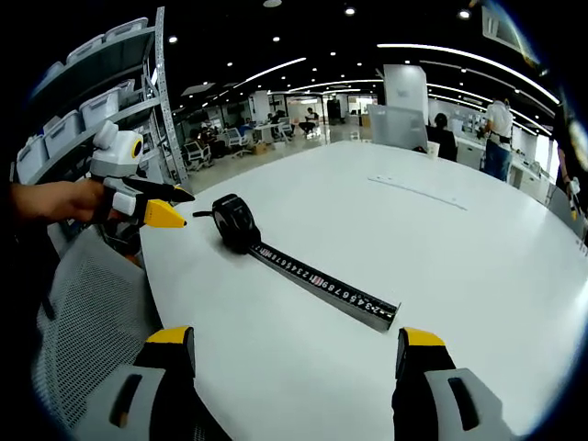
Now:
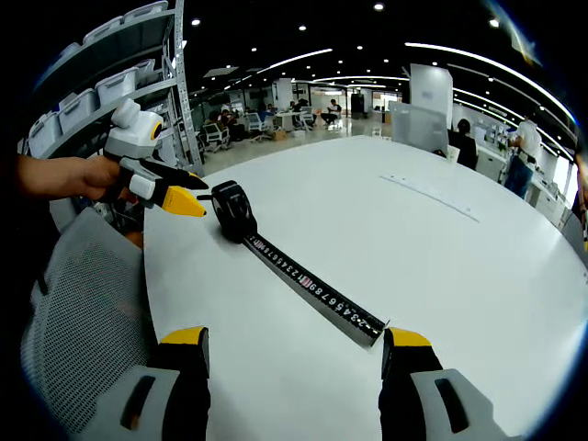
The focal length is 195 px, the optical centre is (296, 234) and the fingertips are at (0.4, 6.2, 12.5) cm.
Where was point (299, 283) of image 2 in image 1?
[312, 283]
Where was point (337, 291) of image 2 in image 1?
[349, 285]
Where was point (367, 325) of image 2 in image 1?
[381, 310]
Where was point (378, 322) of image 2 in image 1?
[390, 306]
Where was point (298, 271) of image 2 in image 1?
[308, 272]
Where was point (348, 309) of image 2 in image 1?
[361, 299]
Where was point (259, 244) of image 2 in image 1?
[266, 252]
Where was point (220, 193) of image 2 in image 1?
[223, 206]
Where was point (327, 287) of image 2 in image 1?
[339, 283]
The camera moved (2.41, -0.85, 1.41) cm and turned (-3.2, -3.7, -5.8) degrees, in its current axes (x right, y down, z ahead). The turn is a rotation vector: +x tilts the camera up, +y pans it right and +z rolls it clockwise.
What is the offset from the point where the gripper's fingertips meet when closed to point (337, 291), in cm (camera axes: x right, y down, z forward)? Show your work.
Same point in image 1: (349, 285)
Lens distortion: small
With the camera's turn undone = (349, 285) rotated by (3.2, 3.7, 5.8) degrees = (357, 280)
Disparity in x = 357 - 337 = 20 px
Pixels from centre = 357 - 296 = 61 px
Depth = (focal length * move right - pixels from centre * move ahead) / disparity = (195 * 2.41 - 61 * 1.41) / 20 = (469.95 - 86.01) / 20 = 383.94 / 20 = 19.2 cm
Right of the camera ≈ 4.3 cm
Down from the camera ≈ 5.9 cm
From the fingertips = (right, down, depth) - fingertips = (4.3, 5.9, 19.2) - (0.4, 6.2, 12.5) = (3.9, -0.3, 6.7) cm
Between the fingers? no
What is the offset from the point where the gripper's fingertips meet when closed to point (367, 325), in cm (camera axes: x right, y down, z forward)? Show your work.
Same point in image 1: (381, 310)
Lens distortion: large, but it has little effect on this depth
With the camera's turn undone = (381, 310) rotated by (3.2, 3.7, 5.8) degrees = (387, 309)
Disparity in x = 387 - 367 = 20 px
Pixels from centre = 387 - 296 = 91 px
Depth = (focal length * move right - pixels from centre * move ahead) / disparity = (195 * 2.41 - 91 * 1.41) / 20 = (469.95 - 128.31) / 20 = 341.64 / 20 = 17.1 cm
Right of the camera ≈ 7.1 cm
Down from the camera ≈ 9.1 cm
From the fingertips = (right, down, depth) - fingertips = (7.1, 9.1, 17.1) - (0.4, 6.2, 12.5) = (6.7, 2.9, 4.6) cm
Between the fingers? no
